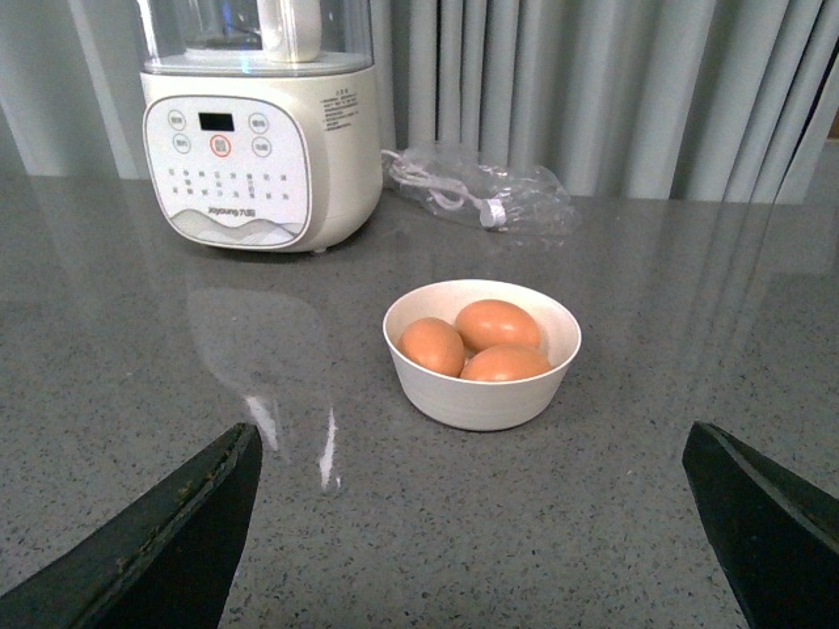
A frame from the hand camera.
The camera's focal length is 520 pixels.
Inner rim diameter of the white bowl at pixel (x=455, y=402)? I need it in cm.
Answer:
10.9
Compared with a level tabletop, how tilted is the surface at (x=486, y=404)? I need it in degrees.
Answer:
76
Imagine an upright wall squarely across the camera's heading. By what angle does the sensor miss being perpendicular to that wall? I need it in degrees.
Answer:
60
